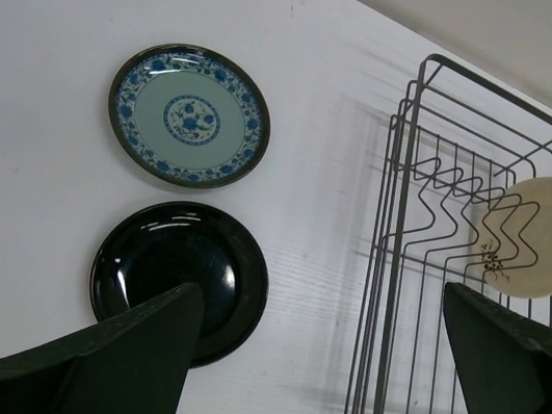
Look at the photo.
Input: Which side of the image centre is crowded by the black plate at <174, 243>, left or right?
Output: left
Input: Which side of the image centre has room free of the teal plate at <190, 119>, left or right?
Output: right
